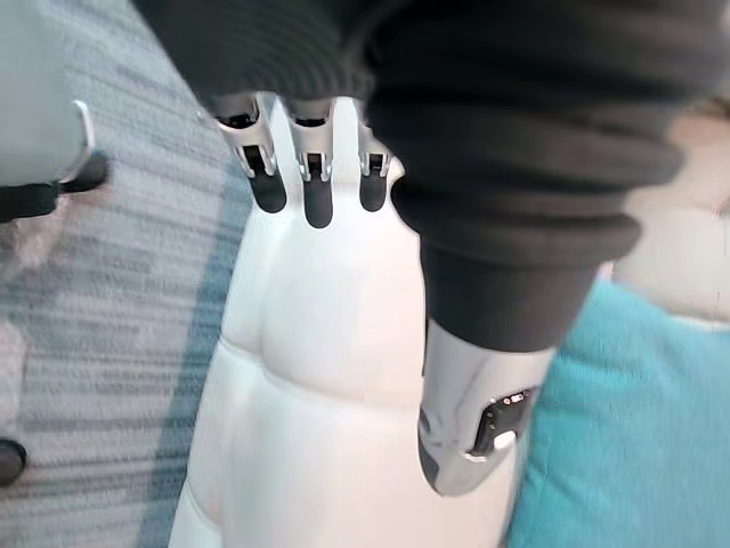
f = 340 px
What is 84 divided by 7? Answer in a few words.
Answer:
It is 12.
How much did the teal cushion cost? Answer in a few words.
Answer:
Can't tell from the photo.
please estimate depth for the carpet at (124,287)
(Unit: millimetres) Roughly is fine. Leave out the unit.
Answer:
516
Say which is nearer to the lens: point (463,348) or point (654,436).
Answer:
point (463,348)
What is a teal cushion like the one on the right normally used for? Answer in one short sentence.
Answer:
It is normally used to make sitting or leaning more comfortable.
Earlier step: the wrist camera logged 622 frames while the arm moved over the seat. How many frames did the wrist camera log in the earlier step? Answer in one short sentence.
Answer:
The wrist camera logged 622 frames.
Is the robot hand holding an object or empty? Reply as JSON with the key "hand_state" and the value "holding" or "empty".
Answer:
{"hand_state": "empty"}
